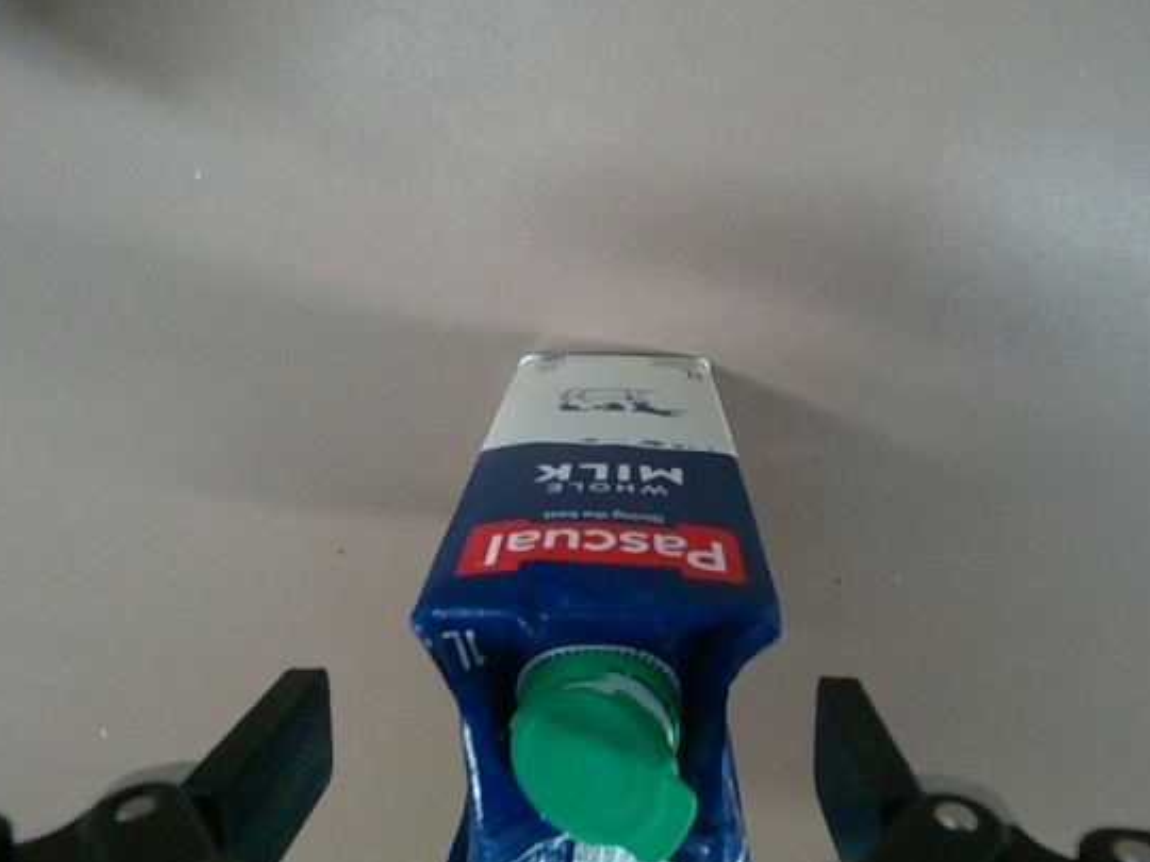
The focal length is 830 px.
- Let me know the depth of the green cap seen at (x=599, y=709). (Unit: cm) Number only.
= 13
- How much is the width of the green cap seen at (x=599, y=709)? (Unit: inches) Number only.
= 1
